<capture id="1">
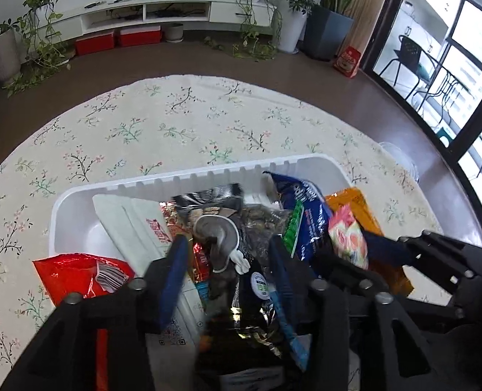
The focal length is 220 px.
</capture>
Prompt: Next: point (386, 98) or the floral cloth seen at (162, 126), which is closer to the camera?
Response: the floral cloth seen at (162, 126)

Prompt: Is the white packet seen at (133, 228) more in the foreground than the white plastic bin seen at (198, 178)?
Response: yes

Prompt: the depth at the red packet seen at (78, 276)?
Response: ~0.100 m

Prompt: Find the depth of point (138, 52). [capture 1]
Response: ~1.301 m

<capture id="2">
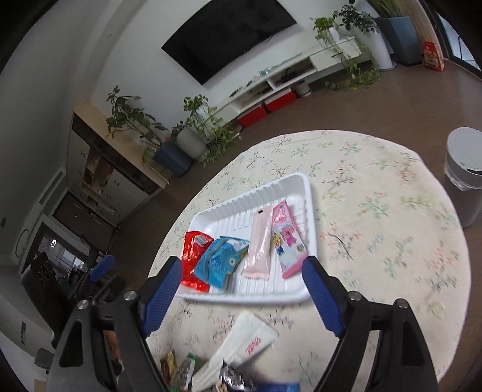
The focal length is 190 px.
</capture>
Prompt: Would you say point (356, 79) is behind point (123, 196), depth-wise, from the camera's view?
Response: no

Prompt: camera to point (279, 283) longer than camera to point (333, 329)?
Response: yes

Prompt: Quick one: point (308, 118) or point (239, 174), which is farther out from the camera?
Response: point (308, 118)

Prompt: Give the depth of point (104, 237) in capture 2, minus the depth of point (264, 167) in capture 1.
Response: 3.928 m

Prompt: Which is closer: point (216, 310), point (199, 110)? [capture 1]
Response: point (216, 310)

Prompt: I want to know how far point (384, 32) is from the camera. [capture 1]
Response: ~1.561 m

